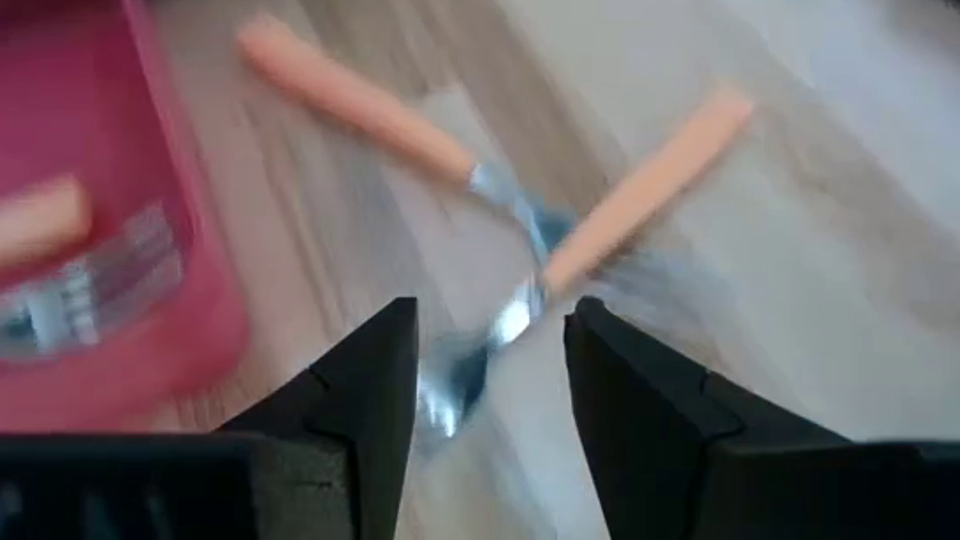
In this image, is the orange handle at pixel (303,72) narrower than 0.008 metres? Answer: no
